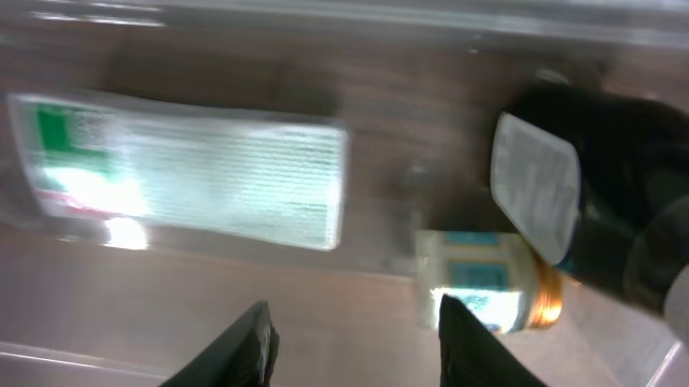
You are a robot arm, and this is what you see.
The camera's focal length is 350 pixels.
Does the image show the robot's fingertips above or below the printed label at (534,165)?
Below

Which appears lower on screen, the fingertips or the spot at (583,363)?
The spot at (583,363)

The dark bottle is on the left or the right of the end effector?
Right

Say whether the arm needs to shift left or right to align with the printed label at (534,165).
Right

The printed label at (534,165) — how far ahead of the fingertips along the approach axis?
1.0 in

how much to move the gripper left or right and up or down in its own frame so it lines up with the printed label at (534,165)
2.2 in right, then 1.4 in up

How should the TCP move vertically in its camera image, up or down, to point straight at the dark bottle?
Up

